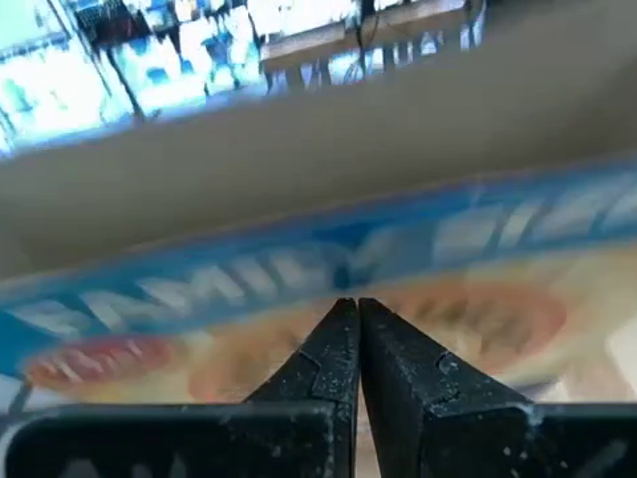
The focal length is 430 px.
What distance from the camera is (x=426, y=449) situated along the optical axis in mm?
57

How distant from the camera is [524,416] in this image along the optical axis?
0.04 metres

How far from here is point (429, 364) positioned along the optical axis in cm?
7.0

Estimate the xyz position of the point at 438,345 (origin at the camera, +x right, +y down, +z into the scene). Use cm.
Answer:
(2.1, 1.9, 7.7)

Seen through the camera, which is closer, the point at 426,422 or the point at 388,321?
the point at 426,422

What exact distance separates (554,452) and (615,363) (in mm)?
375

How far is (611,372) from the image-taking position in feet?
1.08

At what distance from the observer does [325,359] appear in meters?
0.07

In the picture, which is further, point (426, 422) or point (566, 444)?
point (426, 422)

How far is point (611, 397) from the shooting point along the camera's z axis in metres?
0.32

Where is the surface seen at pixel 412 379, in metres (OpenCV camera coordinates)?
(0.014, 0.021, 0.065)

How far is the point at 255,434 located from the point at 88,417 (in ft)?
0.04

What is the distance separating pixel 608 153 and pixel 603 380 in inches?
9.54

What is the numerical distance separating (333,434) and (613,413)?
23mm

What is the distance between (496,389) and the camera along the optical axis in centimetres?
6.1

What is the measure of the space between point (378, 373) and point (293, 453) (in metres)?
0.05

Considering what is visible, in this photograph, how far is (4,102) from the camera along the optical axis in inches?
124.52

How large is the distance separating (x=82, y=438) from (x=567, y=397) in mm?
371

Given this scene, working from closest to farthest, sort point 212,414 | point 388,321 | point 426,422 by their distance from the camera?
point 212,414 → point 426,422 → point 388,321

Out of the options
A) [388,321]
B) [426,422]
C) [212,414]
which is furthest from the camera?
[388,321]

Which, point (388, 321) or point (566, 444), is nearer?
point (566, 444)

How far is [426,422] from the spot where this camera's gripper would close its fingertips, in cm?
5.3

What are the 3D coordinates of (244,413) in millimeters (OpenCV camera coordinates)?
(-6, 14, 34)

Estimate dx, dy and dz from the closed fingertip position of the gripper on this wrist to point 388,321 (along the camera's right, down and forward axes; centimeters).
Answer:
(0.5, -0.3, -2.0)

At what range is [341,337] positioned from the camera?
8.0 centimetres
